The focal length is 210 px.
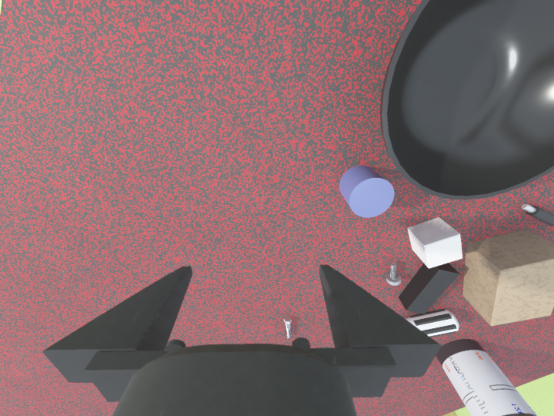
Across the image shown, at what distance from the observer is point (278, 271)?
24.7 cm

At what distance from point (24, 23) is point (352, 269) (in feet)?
1.10

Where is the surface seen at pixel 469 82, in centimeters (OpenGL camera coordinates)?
(13.9, 9.0, -15.5)

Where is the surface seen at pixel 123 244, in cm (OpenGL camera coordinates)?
(-16.5, -3.9, -23.1)

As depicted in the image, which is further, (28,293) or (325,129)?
(28,293)

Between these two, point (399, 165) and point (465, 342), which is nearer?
point (399, 165)

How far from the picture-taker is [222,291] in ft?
0.86

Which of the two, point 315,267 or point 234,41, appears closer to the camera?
point 234,41

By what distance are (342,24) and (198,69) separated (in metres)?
0.10

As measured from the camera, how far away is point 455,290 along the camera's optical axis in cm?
25.9

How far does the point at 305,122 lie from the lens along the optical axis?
17.2cm

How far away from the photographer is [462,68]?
5.93 inches

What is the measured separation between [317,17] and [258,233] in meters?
0.18

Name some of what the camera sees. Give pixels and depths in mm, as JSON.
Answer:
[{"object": "bolt", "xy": [392, 276], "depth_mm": 236}, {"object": "cube", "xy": [435, 242], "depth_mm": 189}, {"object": "screwdriver", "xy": [435, 323], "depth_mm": 259}, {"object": "box", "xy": [510, 277], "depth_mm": 194}, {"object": "block", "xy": [427, 287], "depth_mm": 231}, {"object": "bowl", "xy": [472, 97], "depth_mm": 159}]

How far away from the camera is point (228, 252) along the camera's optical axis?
234mm

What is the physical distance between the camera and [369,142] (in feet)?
0.59

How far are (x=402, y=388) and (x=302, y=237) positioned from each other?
1.211ft

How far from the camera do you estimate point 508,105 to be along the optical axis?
15.7 centimetres
